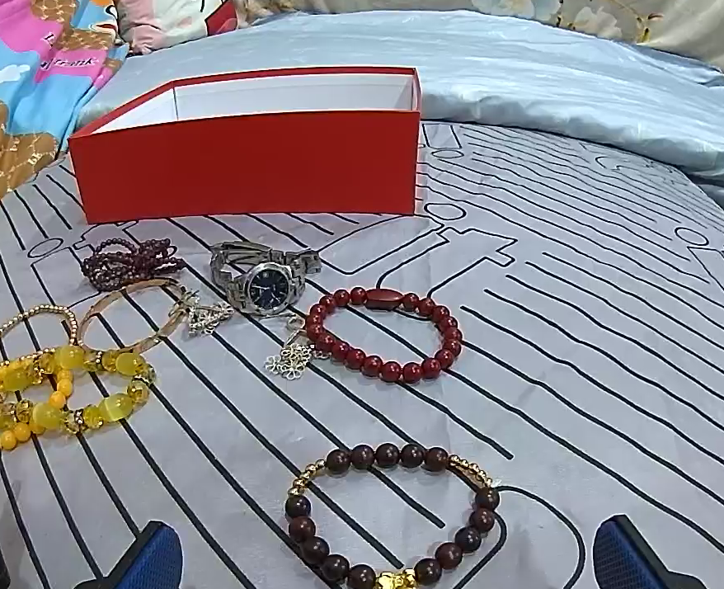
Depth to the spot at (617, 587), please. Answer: I'd estimate 3.5 in.
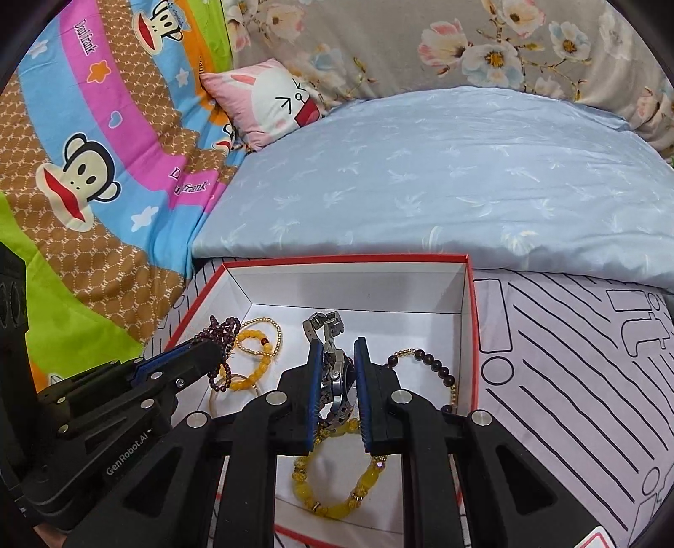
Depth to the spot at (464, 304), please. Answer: I'd estimate 6.9 in.
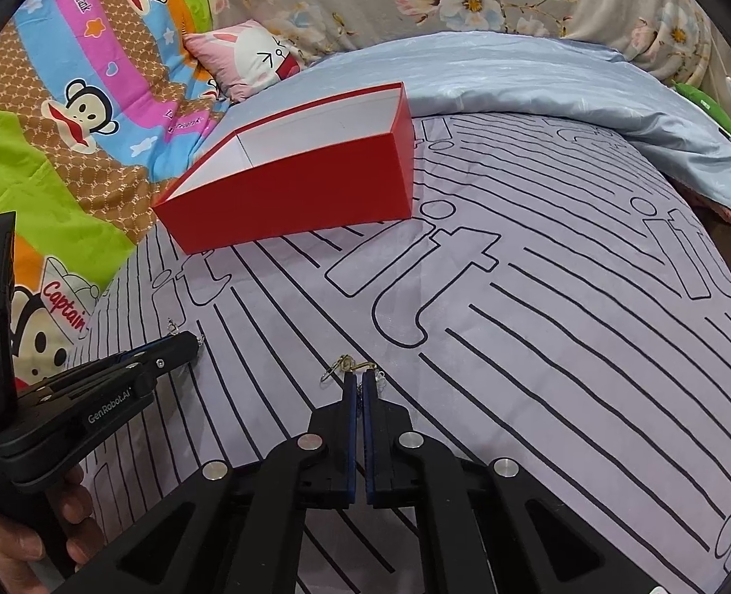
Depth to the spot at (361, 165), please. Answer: I'd estimate 7.1 in.
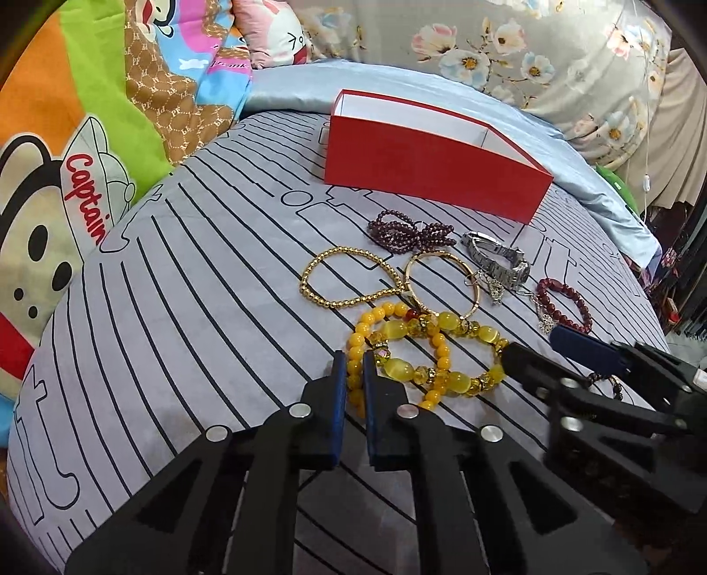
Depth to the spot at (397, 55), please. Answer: I'd estimate 32.2 in.
